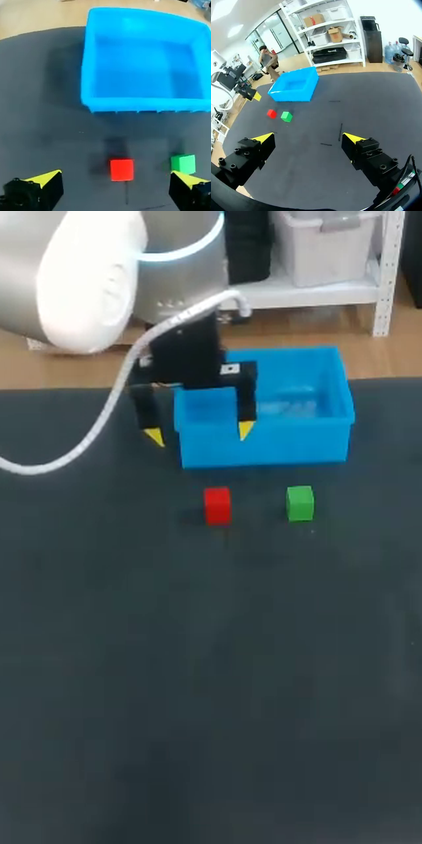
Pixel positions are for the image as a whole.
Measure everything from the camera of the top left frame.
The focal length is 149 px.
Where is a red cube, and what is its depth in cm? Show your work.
Position in the image: (122, 169)
Edges: (110, 169), (134, 169)
Apparent size = 134 - 110 = 24 px
Real size ≈ 3.3 cm
Depth = focal length * real size / apparent size = 149 * 3.3 / 24 = 20.5 cm
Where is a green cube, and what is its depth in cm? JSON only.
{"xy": [183, 163], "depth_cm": 19.9}
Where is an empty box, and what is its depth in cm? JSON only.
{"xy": [155, 62], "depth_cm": 25.5}
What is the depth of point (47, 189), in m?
0.078
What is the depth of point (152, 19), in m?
0.211
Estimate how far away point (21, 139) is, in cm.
21.2
